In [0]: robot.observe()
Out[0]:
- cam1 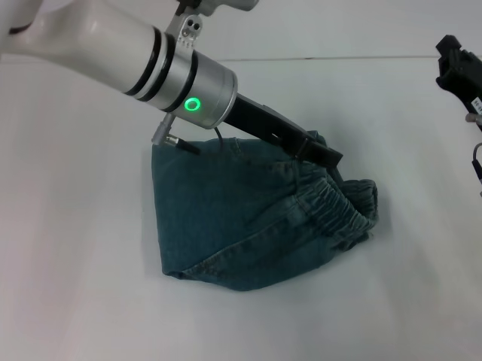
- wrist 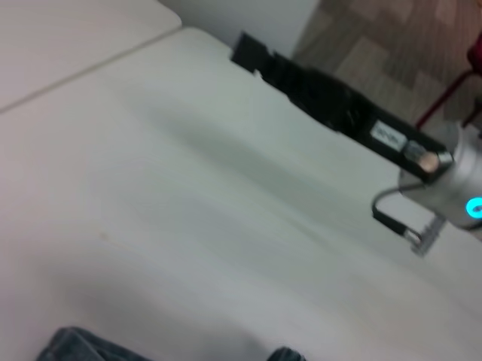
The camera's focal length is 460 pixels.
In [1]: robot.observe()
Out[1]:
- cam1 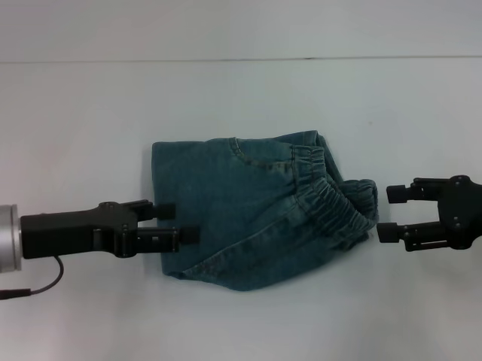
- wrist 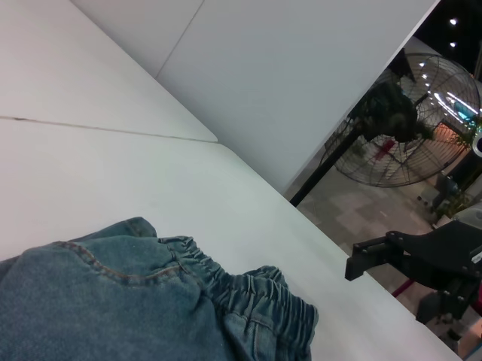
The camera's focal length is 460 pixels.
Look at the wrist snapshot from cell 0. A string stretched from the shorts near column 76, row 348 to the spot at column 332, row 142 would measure 15.9 in.
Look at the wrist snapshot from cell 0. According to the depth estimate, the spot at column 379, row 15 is 136.1 in from the camera.
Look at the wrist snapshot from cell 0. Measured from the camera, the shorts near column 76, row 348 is 10.3 in away.
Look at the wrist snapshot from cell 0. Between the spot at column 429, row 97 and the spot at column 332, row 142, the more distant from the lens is the spot at column 429, row 97.
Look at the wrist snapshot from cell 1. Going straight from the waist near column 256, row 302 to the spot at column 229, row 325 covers 1.1 in.
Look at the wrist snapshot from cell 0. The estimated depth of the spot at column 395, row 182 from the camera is 22.3 in.
